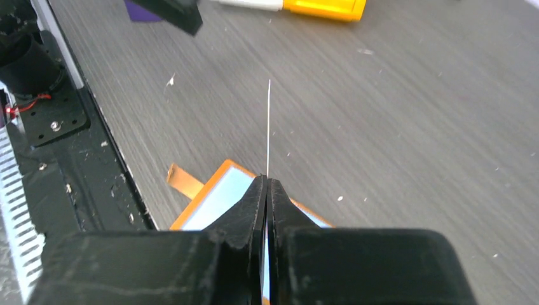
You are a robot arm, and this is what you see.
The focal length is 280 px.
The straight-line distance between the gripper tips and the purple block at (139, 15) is 42 cm.
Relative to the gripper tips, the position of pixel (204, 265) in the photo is lower.
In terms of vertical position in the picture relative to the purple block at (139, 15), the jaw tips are further down.
